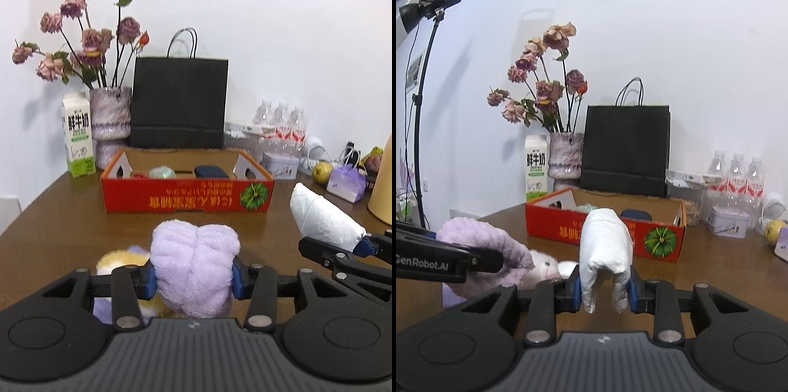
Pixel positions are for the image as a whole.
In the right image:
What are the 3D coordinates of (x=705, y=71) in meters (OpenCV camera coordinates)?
(0.352, -0.412, 0.575)

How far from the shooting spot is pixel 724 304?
68 mm

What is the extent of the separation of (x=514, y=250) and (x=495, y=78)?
1.052 meters

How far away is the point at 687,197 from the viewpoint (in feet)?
1.911

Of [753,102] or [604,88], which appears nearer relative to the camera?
[753,102]

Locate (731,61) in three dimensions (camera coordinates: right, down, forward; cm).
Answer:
(43.8, -45.4, 52.7)

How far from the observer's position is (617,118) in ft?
2.027

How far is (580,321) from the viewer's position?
232 millimetres

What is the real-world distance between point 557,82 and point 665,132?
0.333 meters

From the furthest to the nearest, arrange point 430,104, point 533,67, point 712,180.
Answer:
1. point 430,104
2. point 533,67
3. point 712,180

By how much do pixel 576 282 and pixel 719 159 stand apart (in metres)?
0.639

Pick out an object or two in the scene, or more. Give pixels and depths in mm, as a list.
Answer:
- lilac cloth (484, 235): 162 mm

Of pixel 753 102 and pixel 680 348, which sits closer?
pixel 680 348

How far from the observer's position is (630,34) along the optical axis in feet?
2.115

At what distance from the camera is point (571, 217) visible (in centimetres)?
43.2

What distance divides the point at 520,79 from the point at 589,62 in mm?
259

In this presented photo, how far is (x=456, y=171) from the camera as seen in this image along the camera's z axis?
1134mm

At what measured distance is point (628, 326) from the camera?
0.222 meters
